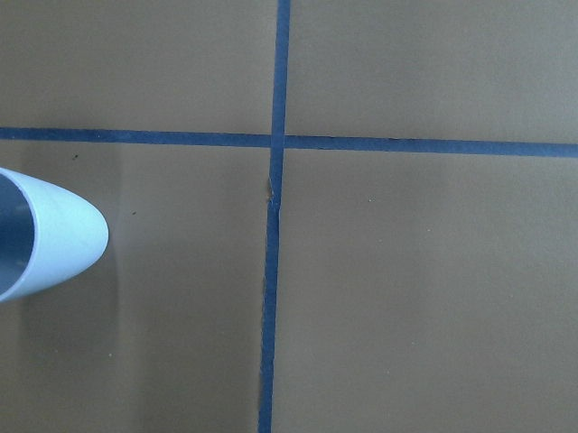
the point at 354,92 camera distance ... 0.32 meters.
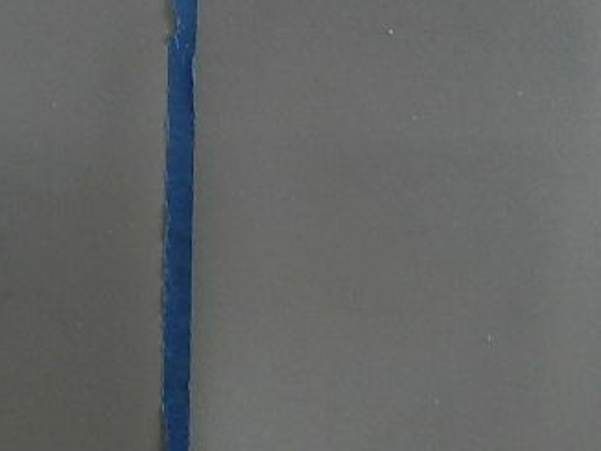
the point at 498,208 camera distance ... 0.30 meters.
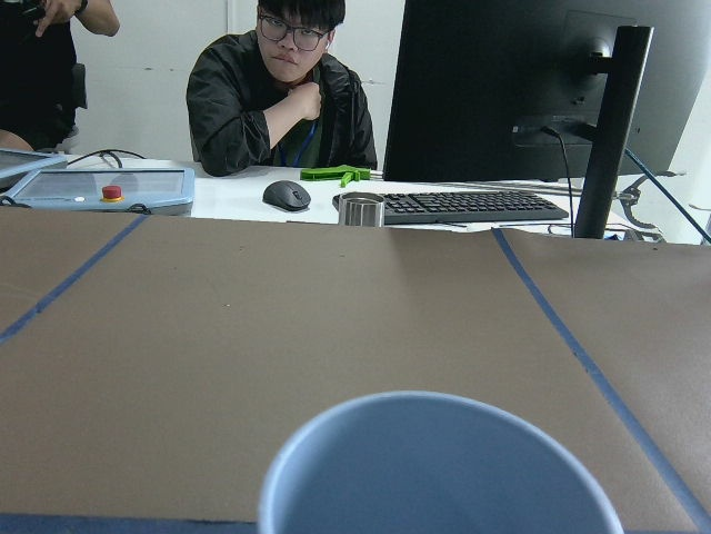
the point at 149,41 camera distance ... 2.25 meters.
